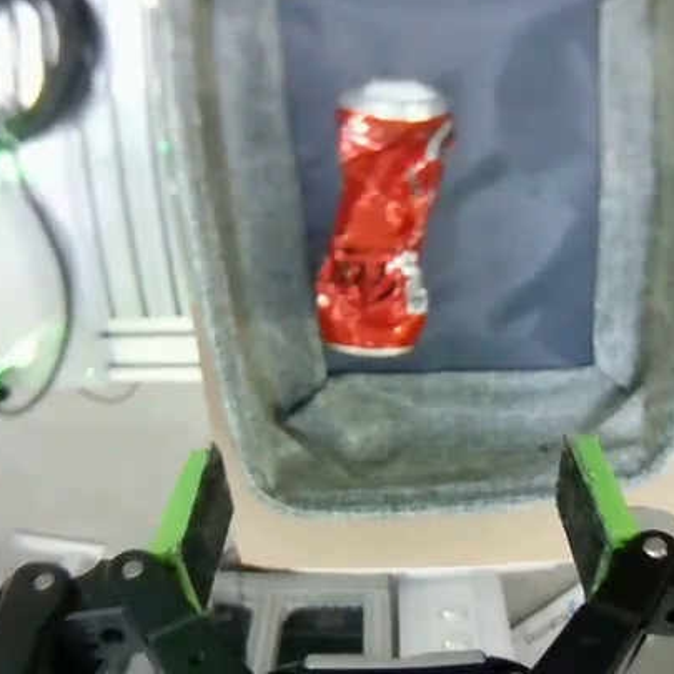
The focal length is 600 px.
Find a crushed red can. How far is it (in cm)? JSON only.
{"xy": [395, 123], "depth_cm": 24.4}
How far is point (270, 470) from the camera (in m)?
0.306
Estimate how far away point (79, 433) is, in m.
1.301
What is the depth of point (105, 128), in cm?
43.0
